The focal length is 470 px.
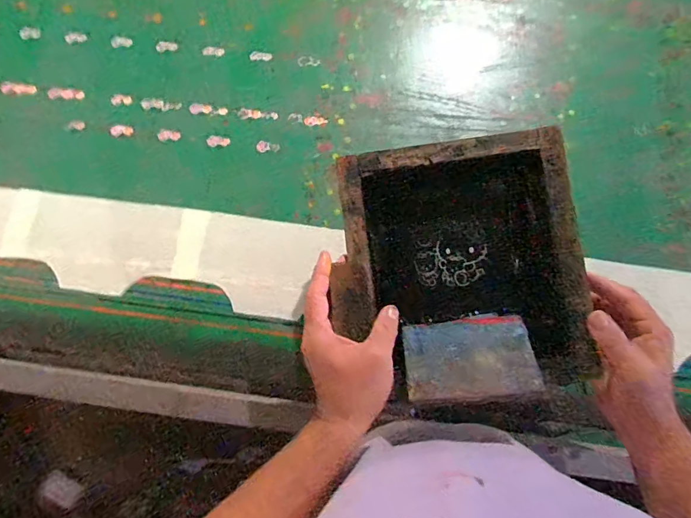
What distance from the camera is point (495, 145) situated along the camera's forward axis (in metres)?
0.50

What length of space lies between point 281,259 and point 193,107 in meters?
0.28

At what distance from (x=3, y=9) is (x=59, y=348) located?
566 mm

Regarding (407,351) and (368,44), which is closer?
(407,351)

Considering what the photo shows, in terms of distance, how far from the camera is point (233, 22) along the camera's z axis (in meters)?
0.75

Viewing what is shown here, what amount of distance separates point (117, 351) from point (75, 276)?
0.12 meters

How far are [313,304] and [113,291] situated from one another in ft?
1.12

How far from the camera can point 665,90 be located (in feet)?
2.24

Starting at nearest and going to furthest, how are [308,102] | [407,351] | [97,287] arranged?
[407,351] → [97,287] → [308,102]

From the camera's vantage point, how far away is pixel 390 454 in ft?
1.52

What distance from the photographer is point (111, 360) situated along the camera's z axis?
2.068ft

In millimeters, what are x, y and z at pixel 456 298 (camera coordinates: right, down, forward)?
(124, 44, 527)

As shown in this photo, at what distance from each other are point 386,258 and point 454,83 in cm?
35.3

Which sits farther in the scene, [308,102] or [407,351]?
[308,102]

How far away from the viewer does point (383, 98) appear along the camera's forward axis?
716 millimetres

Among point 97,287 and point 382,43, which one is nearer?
point 97,287

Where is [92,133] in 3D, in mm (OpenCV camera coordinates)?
(-385, -192, 713)

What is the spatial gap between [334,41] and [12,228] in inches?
21.77

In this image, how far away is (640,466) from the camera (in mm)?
435

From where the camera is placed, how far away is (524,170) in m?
0.50

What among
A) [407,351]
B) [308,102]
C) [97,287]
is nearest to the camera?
[407,351]

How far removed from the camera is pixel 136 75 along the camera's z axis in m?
0.73

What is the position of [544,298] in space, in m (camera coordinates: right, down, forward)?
(0.205, 0.041, 0.488)
